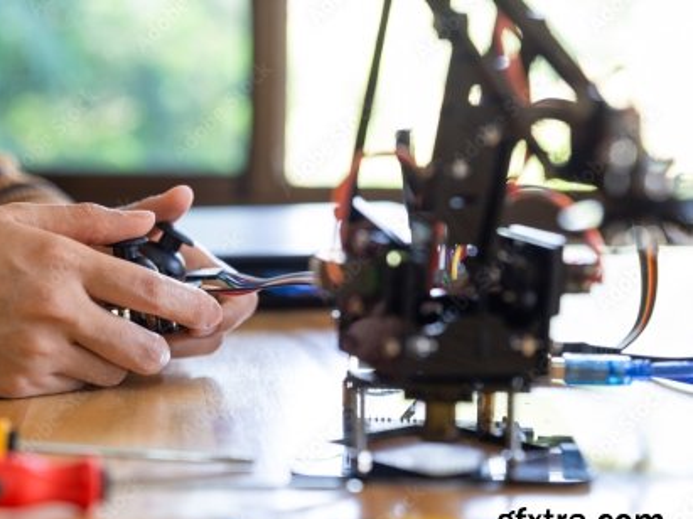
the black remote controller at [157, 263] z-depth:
890mm
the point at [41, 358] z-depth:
852mm
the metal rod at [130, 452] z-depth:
747mm
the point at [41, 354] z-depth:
851mm
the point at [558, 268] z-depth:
732mm
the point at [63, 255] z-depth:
851mm
